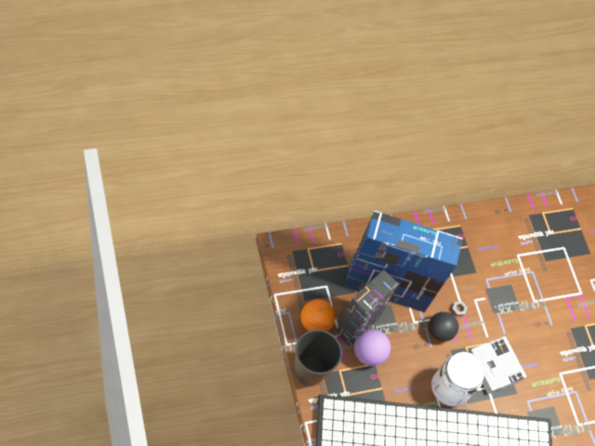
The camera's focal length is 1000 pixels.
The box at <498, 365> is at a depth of 1.9 m.
